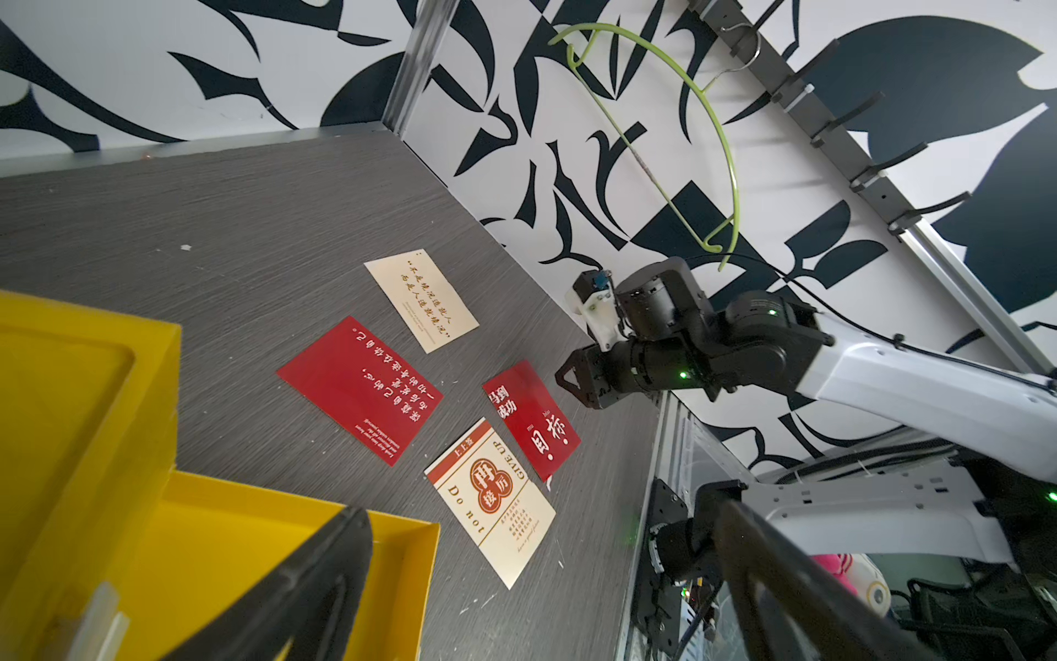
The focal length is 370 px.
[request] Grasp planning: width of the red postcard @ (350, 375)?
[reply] Approx. 9.6 cm.
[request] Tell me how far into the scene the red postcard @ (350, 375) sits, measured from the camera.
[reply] Approx. 39.9 cm.
